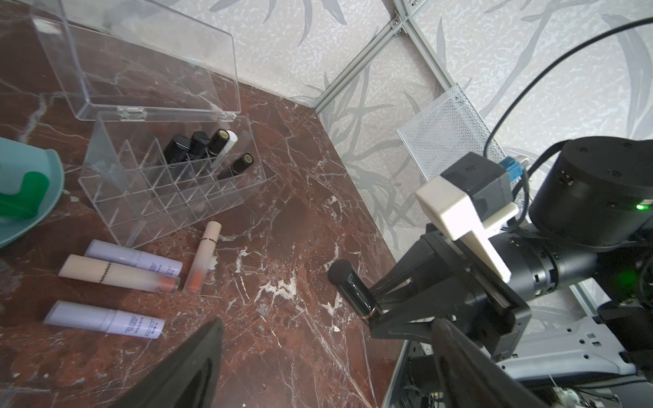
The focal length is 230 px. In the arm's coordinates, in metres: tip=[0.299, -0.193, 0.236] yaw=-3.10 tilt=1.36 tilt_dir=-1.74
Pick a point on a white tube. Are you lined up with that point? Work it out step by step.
White tube: at (71, 315)
Going straight down, the gripper lands at: (148, 400)
Error right in the image ~ -0.084 m
Error up in the image ~ 0.042 m
Image right, in the arm's axes = (cos(yaw), sin(yaw)) = (cos(-3.10), sin(-3.10)) = (-0.999, -0.042)
Image up, in the arm's axes = (-sin(yaw), cos(yaw)) = (0.042, -0.999)
Move = error right * image right + error up * image up = -0.084 * (-0.999, -0.042) + 0.042 * (0.042, -0.999) = (0.086, -0.038) m
Target = tip + move = (0.299, -0.193) + (0.086, -0.038) = (0.385, -0.231) m
Distance to move = sqrt(0.086**2 + (-0.038)**2) = 0.094 m
Lined up (within 0.02 m)? 0.094 >= 0.02, so no
